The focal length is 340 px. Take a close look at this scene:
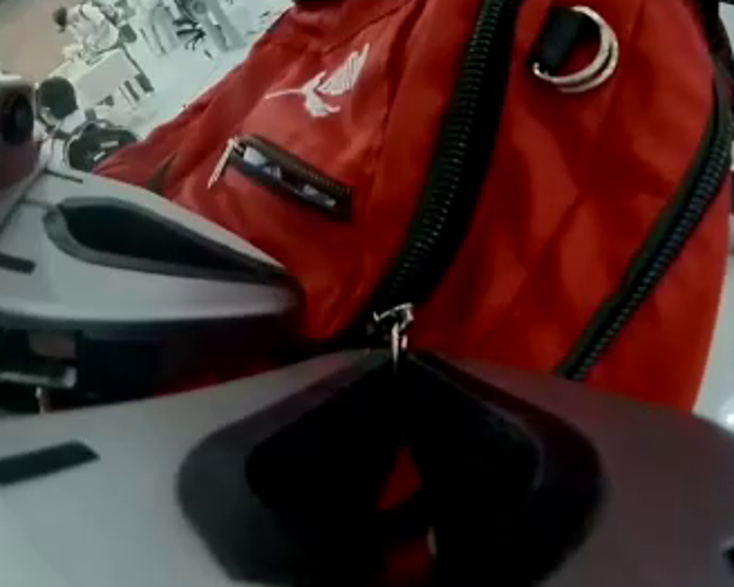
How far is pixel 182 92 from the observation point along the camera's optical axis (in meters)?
2.955

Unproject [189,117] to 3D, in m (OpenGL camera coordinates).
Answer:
(-0.156, 0.139, -0.245)

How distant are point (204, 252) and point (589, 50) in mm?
162

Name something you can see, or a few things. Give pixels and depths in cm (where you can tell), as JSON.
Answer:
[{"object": "metal ring", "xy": [580, 50]}, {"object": "main zipper", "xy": [475, 106], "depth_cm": 9.7}]

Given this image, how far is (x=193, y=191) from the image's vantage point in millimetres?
195

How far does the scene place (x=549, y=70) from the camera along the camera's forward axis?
3.46 inches

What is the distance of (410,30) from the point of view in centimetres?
11.6

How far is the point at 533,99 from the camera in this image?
94mm

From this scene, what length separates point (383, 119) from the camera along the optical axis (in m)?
0.129

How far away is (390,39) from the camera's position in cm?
11.9

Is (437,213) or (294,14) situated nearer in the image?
(437,213)

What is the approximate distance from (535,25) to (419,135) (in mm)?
60

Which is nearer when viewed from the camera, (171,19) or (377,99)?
(377,99)

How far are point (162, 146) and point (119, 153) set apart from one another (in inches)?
1.37

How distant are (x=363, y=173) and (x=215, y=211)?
0.098 m

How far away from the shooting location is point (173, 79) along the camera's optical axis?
3295 mm

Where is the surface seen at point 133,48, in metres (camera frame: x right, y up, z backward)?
(-3.074, 2.786, -3.062)

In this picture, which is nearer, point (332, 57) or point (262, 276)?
point (262, 276)
